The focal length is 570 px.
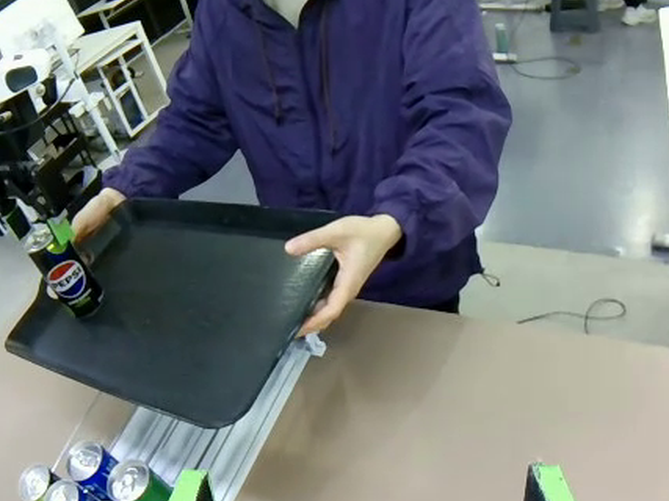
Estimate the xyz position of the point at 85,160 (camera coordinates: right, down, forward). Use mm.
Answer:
(-1533, -570, 3243)

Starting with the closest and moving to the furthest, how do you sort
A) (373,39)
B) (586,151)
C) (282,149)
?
(373,39), (282,149), (586,151)

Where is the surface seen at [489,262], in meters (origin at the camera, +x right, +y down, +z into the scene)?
(0.575, 0.040, 2.055)

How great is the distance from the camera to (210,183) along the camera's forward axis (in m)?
2.976

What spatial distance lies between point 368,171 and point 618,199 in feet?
5.800

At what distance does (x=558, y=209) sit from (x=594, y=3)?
199.5 cm

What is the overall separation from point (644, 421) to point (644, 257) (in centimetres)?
153.9

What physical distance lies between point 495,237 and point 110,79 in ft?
9.407

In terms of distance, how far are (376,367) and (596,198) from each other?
1817mm

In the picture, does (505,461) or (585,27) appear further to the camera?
(585,27)

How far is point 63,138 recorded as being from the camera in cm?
309.4

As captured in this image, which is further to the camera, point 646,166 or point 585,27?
point 585,27

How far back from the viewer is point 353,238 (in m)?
0.548

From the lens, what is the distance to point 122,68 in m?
3.435

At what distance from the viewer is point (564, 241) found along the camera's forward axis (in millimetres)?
2029

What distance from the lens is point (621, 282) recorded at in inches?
71.47

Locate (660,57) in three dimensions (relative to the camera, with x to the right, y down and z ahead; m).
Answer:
(1.947, -1.227, 2.925)

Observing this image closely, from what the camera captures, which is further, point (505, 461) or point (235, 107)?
point (235, 107)

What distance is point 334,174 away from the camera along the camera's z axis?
0.775 metres

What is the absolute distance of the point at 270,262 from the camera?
637 mm

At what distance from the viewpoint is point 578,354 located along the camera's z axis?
2.114ft

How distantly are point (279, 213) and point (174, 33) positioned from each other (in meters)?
5.086

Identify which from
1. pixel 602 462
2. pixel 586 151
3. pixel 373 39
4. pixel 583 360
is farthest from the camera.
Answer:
pixel 586 151
